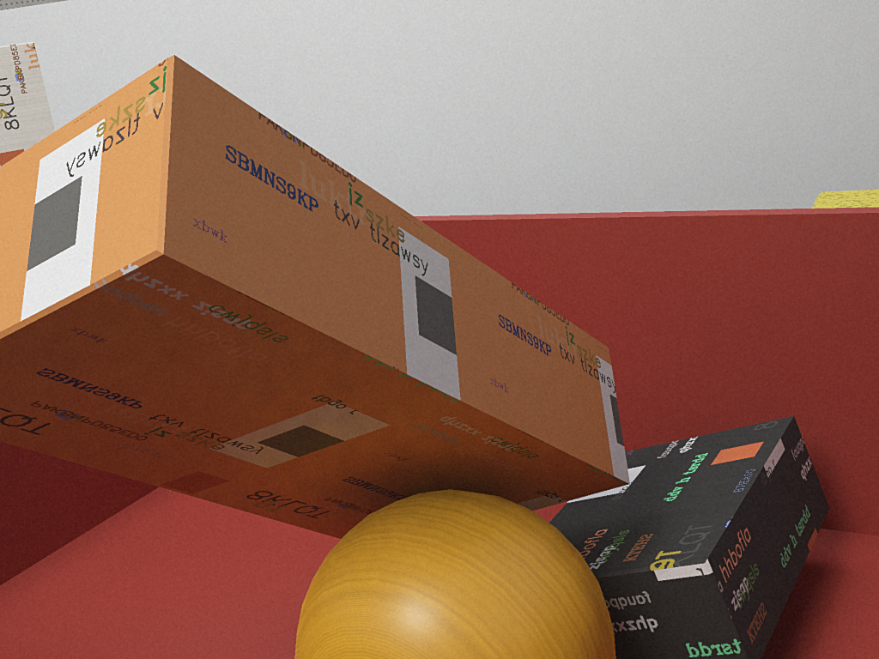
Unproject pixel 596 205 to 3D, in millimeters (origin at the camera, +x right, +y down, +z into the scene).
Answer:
(141, -111, 971)

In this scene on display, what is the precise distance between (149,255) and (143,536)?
0.31m

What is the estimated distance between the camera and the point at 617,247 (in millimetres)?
397

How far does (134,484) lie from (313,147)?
1.743 ft

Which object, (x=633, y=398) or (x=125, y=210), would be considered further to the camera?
(x=633, y=398)

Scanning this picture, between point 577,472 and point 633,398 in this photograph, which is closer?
point 577,472

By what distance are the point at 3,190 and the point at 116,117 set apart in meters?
0.03

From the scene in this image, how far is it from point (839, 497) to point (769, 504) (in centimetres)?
7.6

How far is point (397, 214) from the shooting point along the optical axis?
0.796 ft

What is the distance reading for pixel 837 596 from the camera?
351 millimetres

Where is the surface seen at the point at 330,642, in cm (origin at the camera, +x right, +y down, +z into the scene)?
(-2.6, 7.4, 25.5)

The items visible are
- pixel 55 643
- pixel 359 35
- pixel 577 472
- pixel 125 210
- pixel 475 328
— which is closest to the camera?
pixel 125 210

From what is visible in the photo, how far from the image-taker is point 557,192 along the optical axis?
38.17 inches

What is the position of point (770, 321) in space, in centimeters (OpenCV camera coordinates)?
(11.5, -0.3, 37.7)

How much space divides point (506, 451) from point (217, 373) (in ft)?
0.27

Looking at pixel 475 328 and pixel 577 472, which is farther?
pixel 577 472

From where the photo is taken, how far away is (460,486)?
29.1cm

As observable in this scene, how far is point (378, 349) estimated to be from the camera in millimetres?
219

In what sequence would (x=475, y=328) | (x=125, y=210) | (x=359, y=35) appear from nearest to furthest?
(x=125, y=210) → (x=475, y=328) → (x=359, y=35)

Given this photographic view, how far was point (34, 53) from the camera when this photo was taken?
2.195 ft

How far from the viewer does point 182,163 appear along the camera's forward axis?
0.615 ft

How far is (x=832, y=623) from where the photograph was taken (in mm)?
337

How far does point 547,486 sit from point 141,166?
0.15 m
